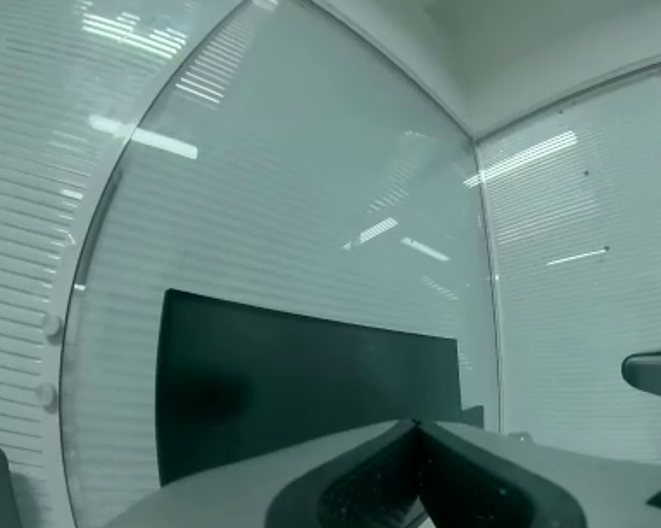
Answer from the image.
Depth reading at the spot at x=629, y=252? 52.9cm
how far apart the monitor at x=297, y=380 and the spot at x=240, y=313 9.6cm
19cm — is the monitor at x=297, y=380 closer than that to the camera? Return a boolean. false
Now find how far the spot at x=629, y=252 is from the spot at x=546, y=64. 121.9cm
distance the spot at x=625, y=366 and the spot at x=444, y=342 45.3cm
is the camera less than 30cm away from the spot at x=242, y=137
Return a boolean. false
